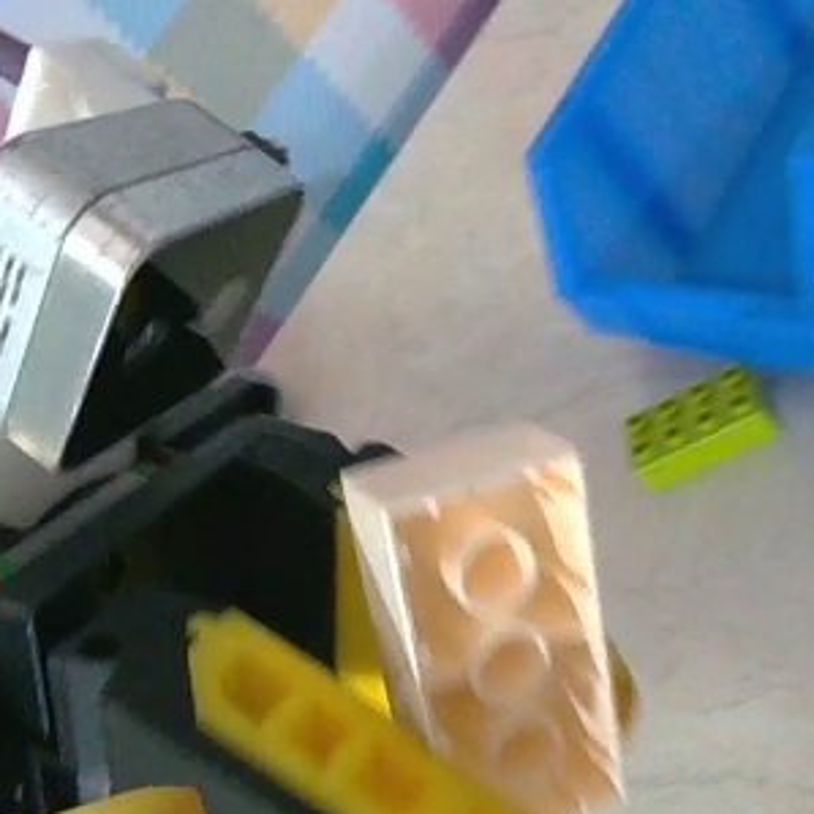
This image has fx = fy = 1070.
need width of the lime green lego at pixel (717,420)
3.5 centimeters

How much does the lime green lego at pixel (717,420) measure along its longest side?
6.3 centimeters

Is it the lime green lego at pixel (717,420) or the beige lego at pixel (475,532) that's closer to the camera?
the beige lego

